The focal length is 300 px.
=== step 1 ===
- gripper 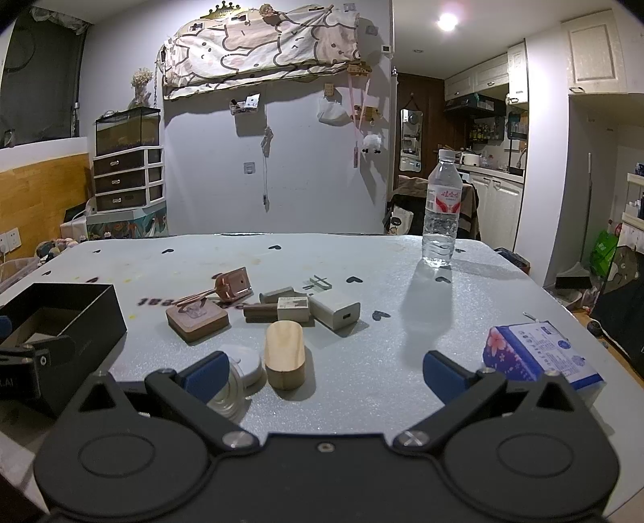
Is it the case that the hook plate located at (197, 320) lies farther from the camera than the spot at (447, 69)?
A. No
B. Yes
A. No
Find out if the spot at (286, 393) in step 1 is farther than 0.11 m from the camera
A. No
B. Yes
B. Yes
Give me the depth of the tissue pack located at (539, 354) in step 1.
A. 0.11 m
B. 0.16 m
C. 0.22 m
C. 0.22 m
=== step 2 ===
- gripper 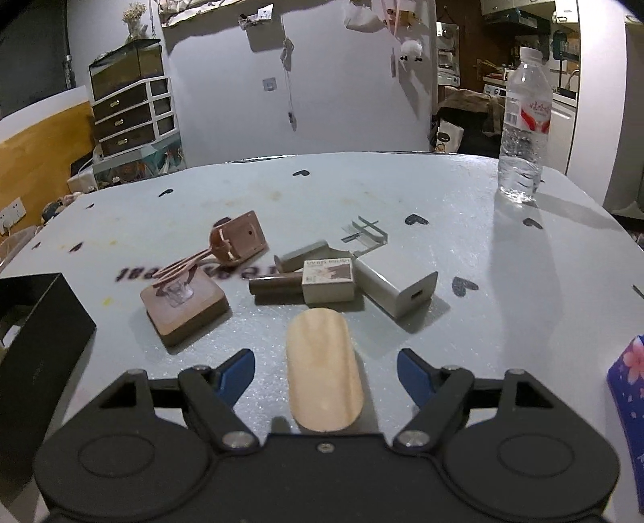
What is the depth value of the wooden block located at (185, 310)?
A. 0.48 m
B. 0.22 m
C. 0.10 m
B. 0.22 m
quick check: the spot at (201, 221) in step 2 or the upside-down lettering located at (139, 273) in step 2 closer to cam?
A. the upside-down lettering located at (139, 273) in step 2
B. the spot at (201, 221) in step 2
A. the upside-down lettering located at (139, 273) in step 2
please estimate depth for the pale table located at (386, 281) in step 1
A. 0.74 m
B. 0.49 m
B. 0.49 m
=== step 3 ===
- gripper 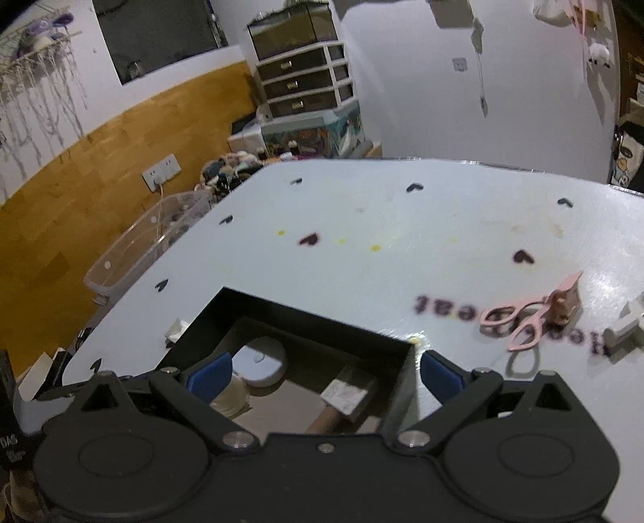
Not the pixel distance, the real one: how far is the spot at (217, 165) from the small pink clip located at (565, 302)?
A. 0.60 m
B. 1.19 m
B. 1.19 m
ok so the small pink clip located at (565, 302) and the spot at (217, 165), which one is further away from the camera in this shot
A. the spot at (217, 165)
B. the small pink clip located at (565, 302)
A. the spot at (217, 165)
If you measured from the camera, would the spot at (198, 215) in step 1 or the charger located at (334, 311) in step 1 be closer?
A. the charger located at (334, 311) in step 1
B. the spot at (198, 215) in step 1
A. the charger located at (334, 311) in step 1
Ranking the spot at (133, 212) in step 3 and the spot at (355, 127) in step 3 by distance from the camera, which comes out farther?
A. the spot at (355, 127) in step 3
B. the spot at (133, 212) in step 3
A. the spot at (355, 127) in step 3
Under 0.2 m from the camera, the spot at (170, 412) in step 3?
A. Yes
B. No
A. Yes
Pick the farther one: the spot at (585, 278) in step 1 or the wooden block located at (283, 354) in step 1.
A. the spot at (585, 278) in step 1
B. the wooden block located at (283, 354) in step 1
A. the spot at (585, 278) in step 1
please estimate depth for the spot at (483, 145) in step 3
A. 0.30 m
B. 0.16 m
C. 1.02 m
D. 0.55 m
C. 1.02 m
